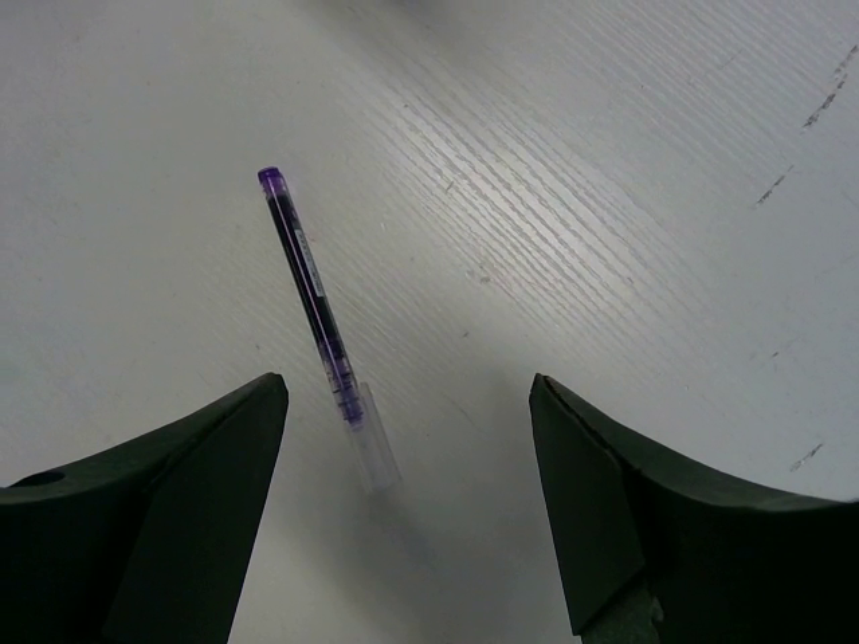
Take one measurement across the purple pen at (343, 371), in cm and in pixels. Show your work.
True size ≈ 14.3 cm
Edges: (274, 168), (384, 488)
Size in pixels = √((384 - 274)² + (488 - 168)²) = 338 px
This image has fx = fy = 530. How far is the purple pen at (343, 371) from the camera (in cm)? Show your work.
Depth = focal length × true size / size in pixels = 530 × 14.3 / 338 = 22.4 cm
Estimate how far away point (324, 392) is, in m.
0.226
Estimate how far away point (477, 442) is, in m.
0.218
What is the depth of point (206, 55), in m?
0.226
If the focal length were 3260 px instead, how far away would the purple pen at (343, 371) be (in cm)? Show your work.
Depth = focal length × true size / size in pixels = 3260 × 14.3 / 338 = 137.9 cm
